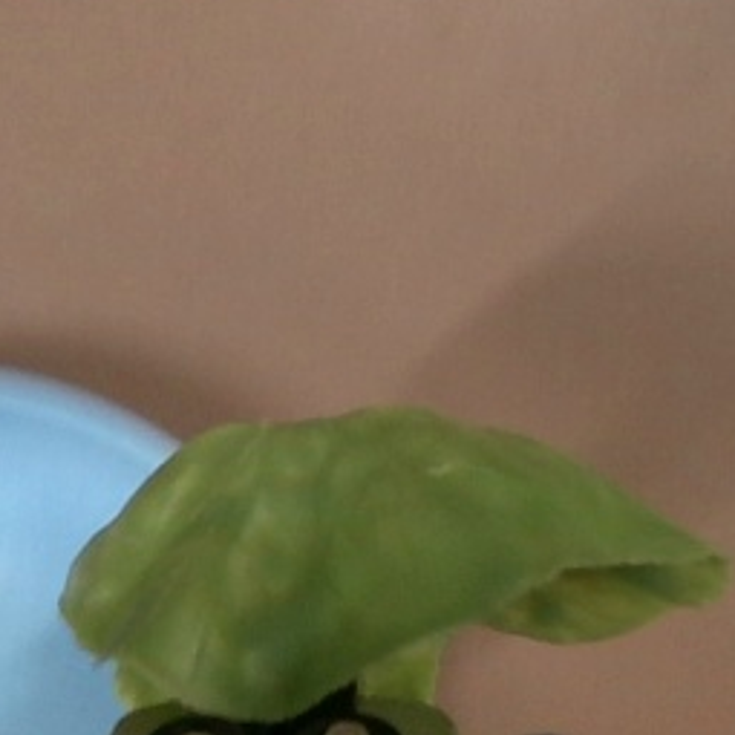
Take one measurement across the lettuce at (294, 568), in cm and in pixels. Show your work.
Actual span ≈ 8.4 cm
Endpoints: (65, 590), (688, 531)
Span in the image = √((688 − 65)² + (590 − 531)²) = 626 px
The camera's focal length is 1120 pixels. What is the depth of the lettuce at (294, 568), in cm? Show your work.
Distance from the camera = focal length × actual span / span in the image = 1120 × 8.4 / 626 = 15.0 cm
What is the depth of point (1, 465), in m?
0.246
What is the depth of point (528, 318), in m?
0.267
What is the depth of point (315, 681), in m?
0.131
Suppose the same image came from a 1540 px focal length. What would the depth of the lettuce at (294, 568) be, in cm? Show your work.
Distance from the camera = focal length × actual span / span in the image = 1540 × 8.4 / 626 = 20.7 cm
